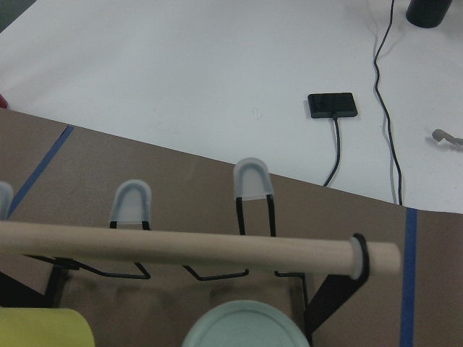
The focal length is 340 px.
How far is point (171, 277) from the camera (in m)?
0.31
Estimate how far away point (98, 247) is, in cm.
14.3
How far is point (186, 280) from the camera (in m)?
0.31
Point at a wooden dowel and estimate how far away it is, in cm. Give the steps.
Position in the image: (79, 242)
Opposite edges: (176, 264), (177, 232)
Apparent span = √((177 - 176)² + (264 - 232)²) = 32 px
Real span ≈ 1.3 cm
Depth = focal length · real span / apparent span = 340 · 1.3 / 32 = 13.8 cm
